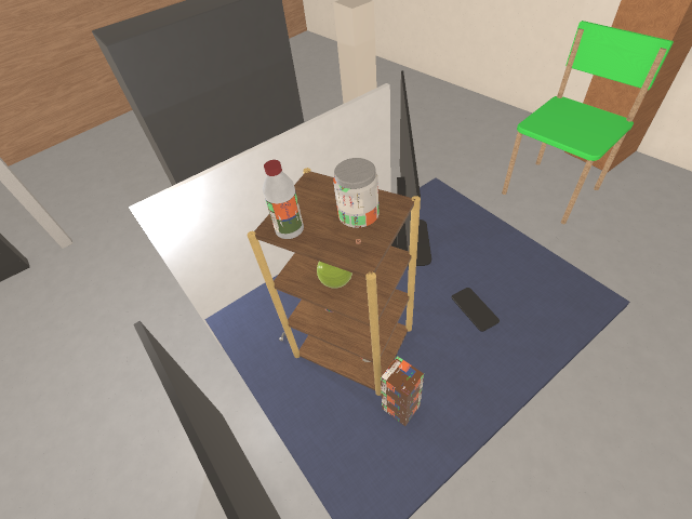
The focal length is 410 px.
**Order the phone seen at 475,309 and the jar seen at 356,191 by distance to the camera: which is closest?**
The jar.

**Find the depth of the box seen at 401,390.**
Roughly 0.94 m.

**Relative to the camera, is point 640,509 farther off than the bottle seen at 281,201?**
Yes.

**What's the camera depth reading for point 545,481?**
Roughly 1.53 m.

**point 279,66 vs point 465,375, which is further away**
Point 279,66.

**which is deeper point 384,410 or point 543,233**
Point 543,233.

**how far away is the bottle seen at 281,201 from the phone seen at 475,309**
Roughly 0.79 m.

